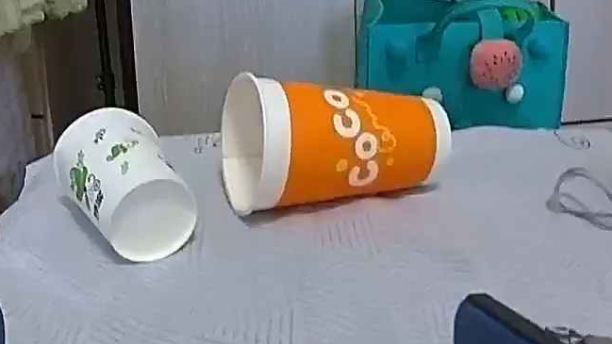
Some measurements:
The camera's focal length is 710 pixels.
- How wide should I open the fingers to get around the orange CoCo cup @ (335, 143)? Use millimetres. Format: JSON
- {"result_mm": 71}
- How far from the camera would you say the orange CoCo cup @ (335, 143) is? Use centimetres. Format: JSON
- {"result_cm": 41.5}
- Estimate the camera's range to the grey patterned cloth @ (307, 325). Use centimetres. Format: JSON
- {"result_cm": 32.1}
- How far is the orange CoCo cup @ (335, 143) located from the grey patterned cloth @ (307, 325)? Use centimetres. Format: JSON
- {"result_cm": 12.9}
